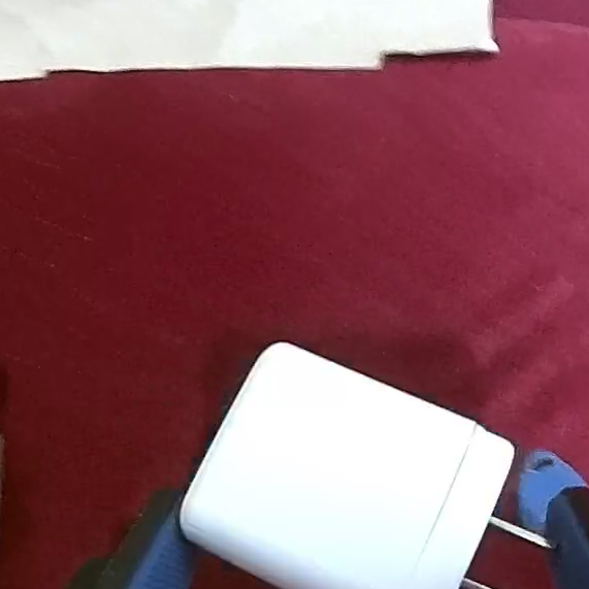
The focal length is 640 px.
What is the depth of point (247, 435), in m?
0.107
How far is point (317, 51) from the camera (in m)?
0.311
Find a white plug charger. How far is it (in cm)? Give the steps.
Location: (337, 488)
Opposite edges: (218, 432), (476, 550)
Apparent size = √((476 - 218)² + (550 - 432)²) = 284 px
Real size ≈ 4.9 cm
Distance = focal length × real size / apparent size = 640 × 4.9 / 284 = 11.0 cm
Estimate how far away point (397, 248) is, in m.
0.252
